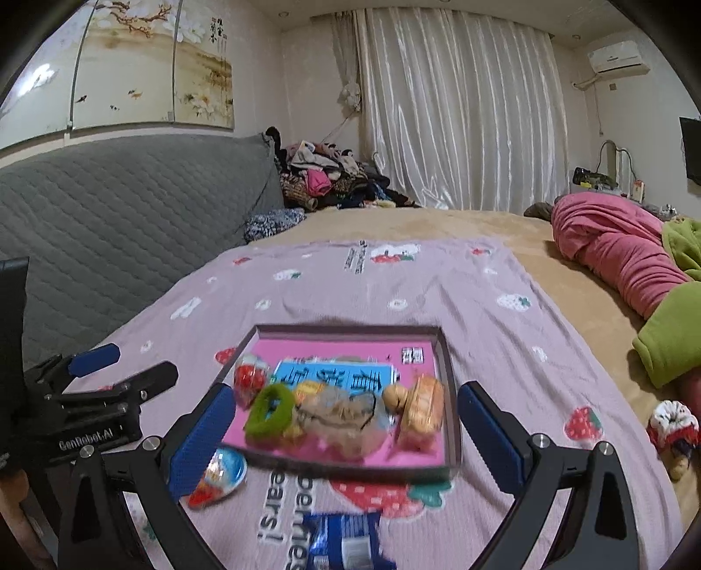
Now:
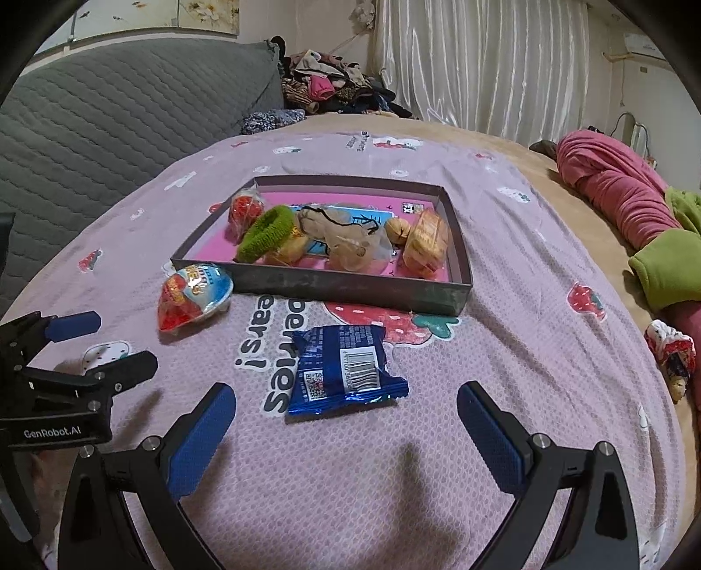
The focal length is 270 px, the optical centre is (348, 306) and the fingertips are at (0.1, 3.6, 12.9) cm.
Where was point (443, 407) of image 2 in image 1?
out of view
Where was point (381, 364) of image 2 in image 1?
[375, 550]
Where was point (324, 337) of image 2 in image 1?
[329, 527]
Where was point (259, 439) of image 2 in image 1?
out of view
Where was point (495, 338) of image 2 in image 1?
[483, 499]
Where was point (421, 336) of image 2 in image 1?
[414, 509]
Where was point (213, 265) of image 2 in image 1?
[227, 448]
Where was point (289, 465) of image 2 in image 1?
out of view
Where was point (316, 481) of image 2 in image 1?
out of view
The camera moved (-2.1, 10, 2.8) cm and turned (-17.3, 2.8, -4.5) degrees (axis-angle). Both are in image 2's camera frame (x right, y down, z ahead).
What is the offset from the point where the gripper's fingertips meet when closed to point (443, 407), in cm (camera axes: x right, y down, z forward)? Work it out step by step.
In image 1: out of view, so can't triangulate
Depth by eye ≈ 15.9 cm
Right of the camera ≈ 6.2 cm
Down from the camera ≈ 6.6 cm
Offset = (right, down, depth) - fingertips = (6.2, 6.6, 15.9) - (0.1, 3.6, 12.9) = (6.1, 3.0, 3.0) cm
Between the fingers? no
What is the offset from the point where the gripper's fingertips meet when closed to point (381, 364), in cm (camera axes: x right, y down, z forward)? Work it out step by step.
In image 1: (375, 550)
Lens distortion: too large to triangulate
Depth by eye ≈ 15.8 cm
Right of the camera = (x - centre x) * depth / focal length = (381 - 348) * 15.8 / 270 = 1.9 cm
Down from the camera = (y - centre y) * depth / focal length = (364 - 306) * 15.8 / 270 = 3.4 cm
Offset = (right, down, depth) - fingertips = (1.9, 3.4, 15.8) - (0.1, 3.6, 12.9) = (1.8, -0.2, 2.9) cm
Between the fingers? no
